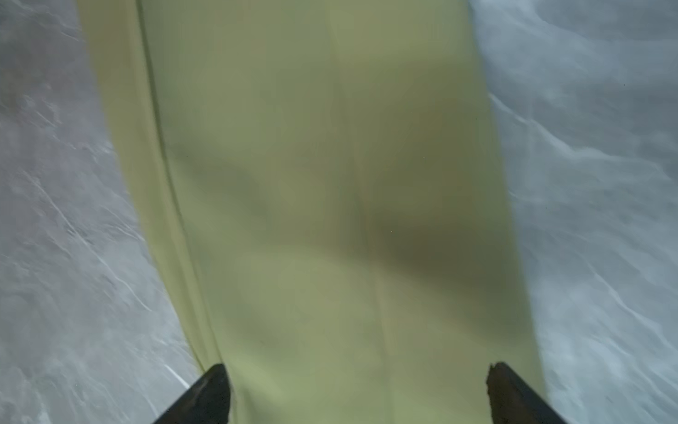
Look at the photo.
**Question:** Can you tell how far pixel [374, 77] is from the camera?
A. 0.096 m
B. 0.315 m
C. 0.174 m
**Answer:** C

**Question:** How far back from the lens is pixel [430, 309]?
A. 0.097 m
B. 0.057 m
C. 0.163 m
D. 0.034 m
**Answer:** C

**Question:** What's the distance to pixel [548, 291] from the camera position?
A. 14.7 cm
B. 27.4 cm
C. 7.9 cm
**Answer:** A

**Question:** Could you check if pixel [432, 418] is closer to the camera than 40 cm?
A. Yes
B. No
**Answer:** A

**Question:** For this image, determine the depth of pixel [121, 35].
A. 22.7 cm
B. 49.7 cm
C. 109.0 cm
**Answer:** A

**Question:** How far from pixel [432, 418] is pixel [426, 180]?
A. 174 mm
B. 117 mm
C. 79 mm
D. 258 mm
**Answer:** B

